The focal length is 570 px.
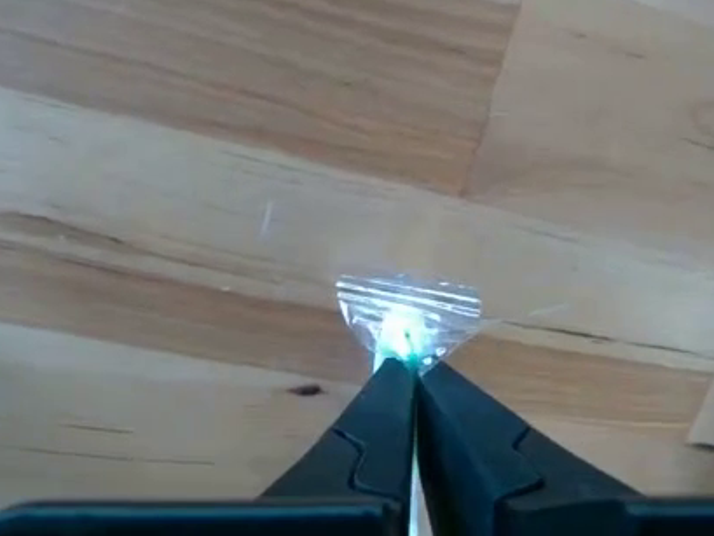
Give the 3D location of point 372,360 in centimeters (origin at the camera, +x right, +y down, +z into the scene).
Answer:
(0.4, 2.0, 12.5)

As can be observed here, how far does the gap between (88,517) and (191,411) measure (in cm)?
9.1

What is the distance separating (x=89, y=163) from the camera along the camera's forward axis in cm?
10.5

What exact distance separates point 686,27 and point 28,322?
0.14 metres

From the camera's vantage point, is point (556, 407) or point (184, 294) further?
point (556, 407)

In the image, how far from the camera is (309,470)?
0.06m

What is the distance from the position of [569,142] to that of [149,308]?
0.302 ft

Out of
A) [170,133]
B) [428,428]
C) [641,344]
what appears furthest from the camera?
[641,344]

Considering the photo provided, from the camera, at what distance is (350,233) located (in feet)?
0.38

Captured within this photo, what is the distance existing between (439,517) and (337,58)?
8.0 cm

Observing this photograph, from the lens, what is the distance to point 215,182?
10.9 cm

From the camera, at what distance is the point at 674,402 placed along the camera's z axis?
0.457 ft

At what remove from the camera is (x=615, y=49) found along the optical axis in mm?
112

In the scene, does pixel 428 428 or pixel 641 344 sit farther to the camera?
pixel 641 344

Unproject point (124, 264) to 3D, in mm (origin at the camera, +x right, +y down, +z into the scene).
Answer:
(-45, -1, 111)

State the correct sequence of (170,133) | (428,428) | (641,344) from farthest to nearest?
(641,344)
(170,133)
(428,428)

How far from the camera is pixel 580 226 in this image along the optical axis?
0.12 meters

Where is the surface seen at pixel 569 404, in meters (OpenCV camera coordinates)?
(0.051, 0.033, 0.135)

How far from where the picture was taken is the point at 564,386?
0.438 ft

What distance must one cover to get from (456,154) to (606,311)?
52 mm

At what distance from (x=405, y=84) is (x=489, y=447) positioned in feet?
0.23

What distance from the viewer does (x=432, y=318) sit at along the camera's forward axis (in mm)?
123
